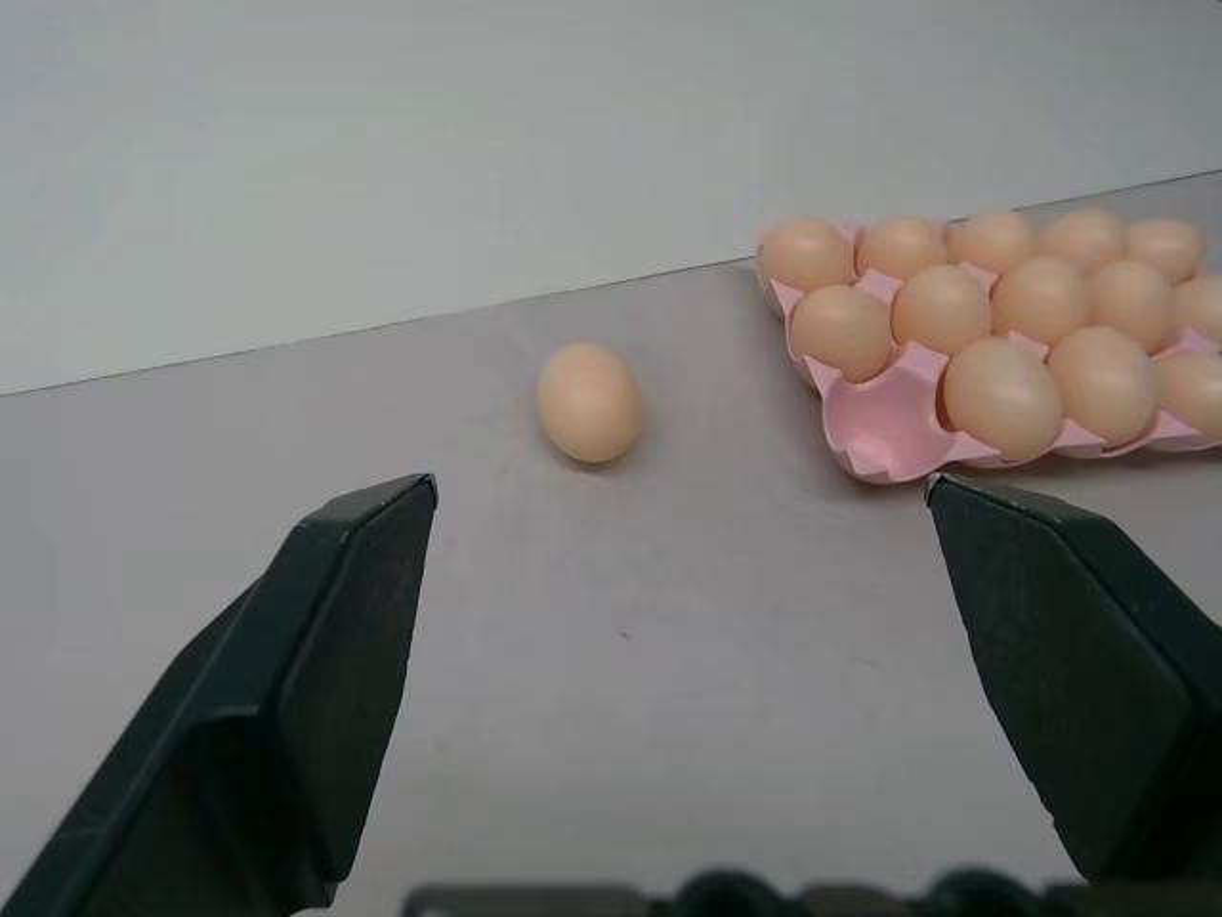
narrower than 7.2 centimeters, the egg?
Yes
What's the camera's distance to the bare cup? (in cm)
I'd say 30.1 centimeters.
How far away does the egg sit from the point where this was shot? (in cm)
27.5 centimeters from the camera.
